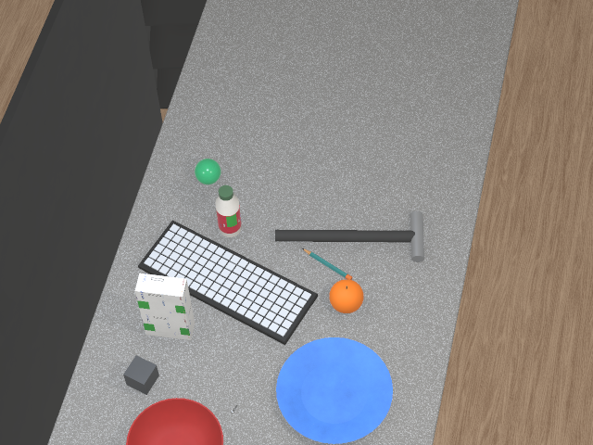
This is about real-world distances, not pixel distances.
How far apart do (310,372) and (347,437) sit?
6.34 inches

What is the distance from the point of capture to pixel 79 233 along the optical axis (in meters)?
3.338

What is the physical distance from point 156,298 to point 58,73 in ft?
2.286

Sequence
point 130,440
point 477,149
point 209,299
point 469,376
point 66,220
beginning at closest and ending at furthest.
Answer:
point 130,440, point 209,299, point 477,149, point 66,220, point 469,376

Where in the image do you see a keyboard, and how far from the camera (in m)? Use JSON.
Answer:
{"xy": [230, 282], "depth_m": 2.724}

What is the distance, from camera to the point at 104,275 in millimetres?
3631

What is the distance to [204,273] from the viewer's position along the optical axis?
273.6 cm

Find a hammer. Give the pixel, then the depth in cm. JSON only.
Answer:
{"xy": [363, 235], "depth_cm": 276.8}

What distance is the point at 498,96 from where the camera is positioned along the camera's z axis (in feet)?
9.791

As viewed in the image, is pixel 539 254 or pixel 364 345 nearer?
pixel 364 345

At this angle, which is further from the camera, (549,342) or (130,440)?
(549,342)

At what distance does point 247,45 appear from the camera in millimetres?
3081

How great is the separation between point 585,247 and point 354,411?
140.6cm

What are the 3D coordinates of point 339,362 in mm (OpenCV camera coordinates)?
(86, 277, 2634)

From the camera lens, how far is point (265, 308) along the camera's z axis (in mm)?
2693

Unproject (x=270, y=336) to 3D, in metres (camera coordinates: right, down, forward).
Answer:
(-0.053, 0.228, 2.665)

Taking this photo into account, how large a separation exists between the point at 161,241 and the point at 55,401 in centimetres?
82.2

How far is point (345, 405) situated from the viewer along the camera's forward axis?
258.4 cm

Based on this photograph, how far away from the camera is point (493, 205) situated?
3842mm
